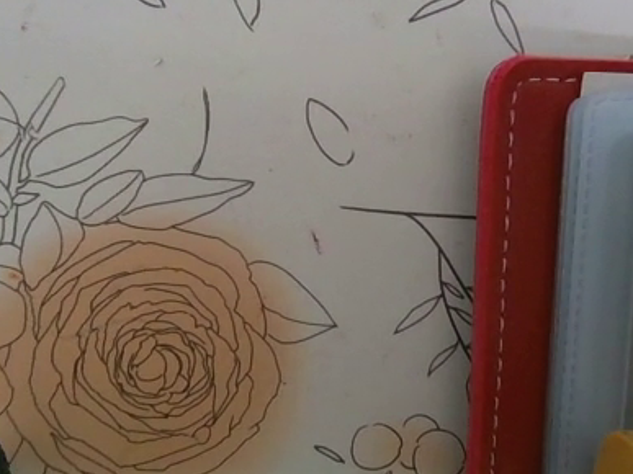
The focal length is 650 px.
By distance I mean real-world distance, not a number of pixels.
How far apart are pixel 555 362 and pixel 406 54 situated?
5.2 centimetres

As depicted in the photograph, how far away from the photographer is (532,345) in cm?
10.0

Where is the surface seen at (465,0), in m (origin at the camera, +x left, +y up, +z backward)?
(-0.022, 0.035, -0.095)

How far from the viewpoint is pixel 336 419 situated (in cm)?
10.1

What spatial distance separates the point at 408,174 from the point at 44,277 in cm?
5.5

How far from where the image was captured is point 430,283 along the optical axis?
10.0 centimetres

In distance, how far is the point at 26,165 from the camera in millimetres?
89

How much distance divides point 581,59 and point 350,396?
0.061 m

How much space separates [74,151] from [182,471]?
51 mm

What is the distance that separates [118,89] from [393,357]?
5.7 centimetres

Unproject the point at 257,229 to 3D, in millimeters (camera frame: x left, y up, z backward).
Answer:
(9, 1, -95)

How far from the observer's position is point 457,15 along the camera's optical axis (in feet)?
0.311

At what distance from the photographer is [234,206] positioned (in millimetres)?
94

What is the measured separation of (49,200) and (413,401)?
2.48 inches

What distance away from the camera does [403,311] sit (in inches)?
3.95

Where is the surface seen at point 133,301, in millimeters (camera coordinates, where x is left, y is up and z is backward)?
(27, -10, -94)

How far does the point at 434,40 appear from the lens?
9.5cm

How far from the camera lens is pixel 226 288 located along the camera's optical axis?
0.314 ft
